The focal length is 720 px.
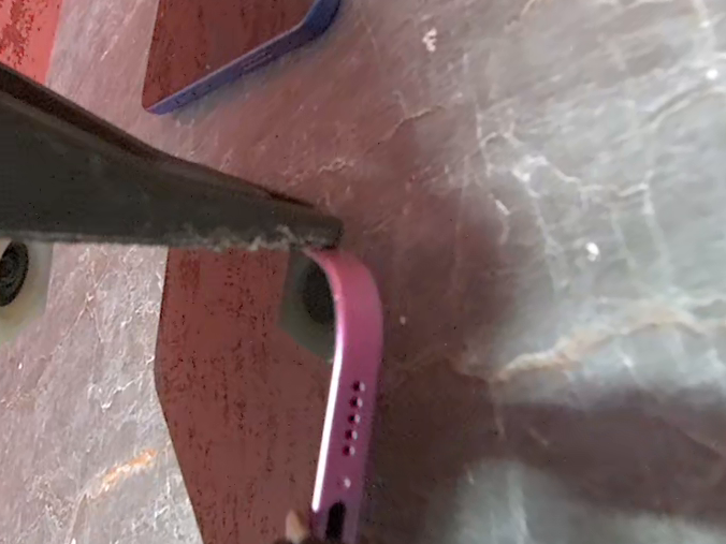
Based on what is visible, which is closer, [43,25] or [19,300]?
[19,300]

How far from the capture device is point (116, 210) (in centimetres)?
9.6

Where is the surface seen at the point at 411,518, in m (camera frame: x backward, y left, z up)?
(-0.142, -0.008, -0.042)

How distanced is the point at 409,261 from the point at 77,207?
0.258 feet

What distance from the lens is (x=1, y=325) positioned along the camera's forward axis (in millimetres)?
191

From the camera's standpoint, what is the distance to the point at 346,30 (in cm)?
19.4

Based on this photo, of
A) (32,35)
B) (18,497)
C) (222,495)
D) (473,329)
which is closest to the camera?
(473,329)

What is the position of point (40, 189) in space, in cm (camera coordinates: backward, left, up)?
(-8.9, 4.1, 1.0)

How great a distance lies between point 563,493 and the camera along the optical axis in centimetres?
11.6

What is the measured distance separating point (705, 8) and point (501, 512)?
0.080 metres

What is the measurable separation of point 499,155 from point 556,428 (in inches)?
1.89

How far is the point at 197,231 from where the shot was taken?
0.105 m

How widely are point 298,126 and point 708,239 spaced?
0.129 m

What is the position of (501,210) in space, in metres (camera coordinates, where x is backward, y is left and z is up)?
(-0.136, -0.025, 0.011)

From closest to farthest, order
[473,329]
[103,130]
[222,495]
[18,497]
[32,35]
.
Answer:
[103,130]
[473,329]
[222,495]
[18,497]
[32,35]

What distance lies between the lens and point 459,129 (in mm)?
150

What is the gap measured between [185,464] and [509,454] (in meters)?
0.126

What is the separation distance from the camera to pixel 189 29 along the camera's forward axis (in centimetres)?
27.6

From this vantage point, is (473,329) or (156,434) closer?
(473,329)

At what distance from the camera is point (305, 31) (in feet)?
0.672

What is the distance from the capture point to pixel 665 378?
0.348 feet

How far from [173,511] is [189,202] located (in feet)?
0.497

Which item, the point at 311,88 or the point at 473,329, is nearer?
the point at 473,329
